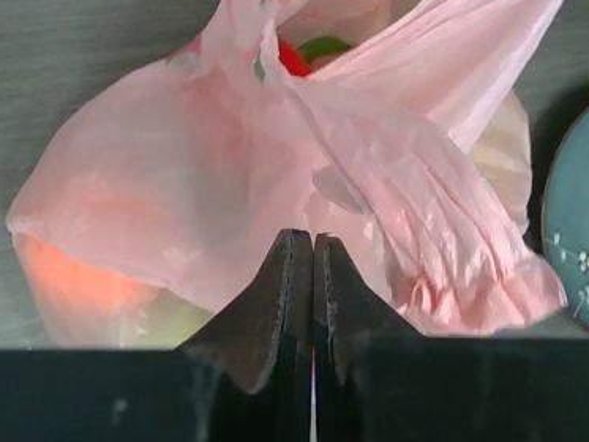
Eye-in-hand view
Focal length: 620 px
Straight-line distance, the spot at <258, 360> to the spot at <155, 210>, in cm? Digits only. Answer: 22.9
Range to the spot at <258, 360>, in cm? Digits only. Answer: 7.6
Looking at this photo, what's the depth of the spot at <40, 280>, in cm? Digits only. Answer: 30.9
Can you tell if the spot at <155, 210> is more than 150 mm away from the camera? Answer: yes
